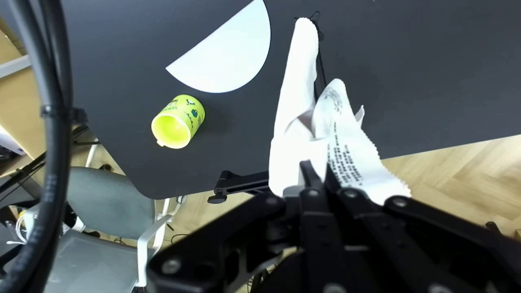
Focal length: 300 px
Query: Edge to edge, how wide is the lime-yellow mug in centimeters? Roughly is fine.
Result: 9 cm.
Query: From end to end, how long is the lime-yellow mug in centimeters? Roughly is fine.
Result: 13 cm.
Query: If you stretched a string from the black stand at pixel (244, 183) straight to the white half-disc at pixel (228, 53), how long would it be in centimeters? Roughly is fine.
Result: 27 cm.
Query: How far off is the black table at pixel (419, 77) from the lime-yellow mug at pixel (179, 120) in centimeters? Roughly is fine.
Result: 48 cm.
